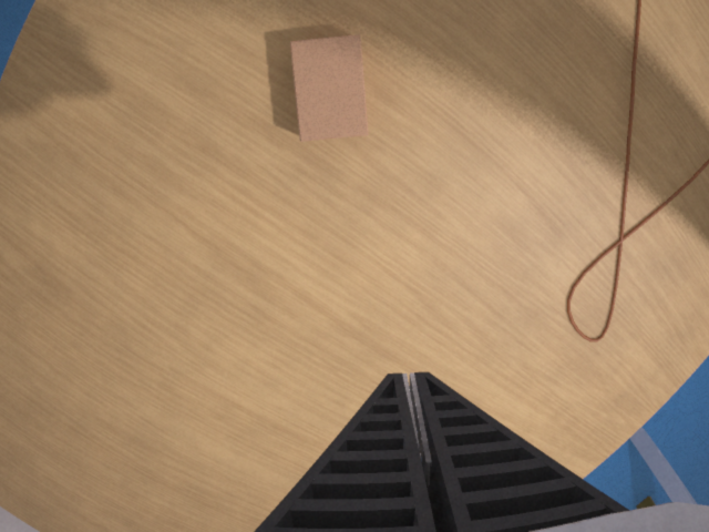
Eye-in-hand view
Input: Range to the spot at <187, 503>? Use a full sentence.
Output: As far as I can tell, the spot at <187, 503> is 0.41 meters from the camera.
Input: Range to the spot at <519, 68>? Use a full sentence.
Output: As far as I can tell, the spot at <519, 68> is 0.25 meters from the camera.
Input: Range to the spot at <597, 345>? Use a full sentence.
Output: As far as I can tell, the spot at <597, 345> is 0.35 meters from the camera.
